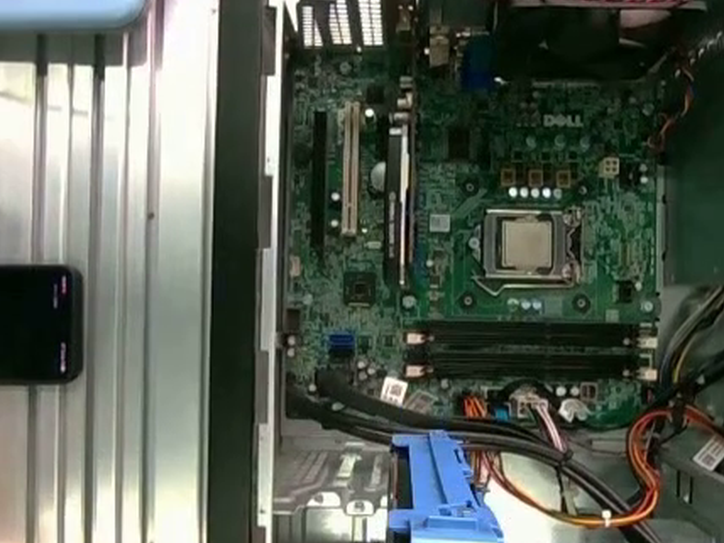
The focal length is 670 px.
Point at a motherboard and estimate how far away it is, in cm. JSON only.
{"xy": [472, 224], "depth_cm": 43.9}
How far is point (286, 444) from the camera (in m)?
0.44
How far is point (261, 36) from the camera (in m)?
0.29
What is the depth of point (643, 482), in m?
0.39
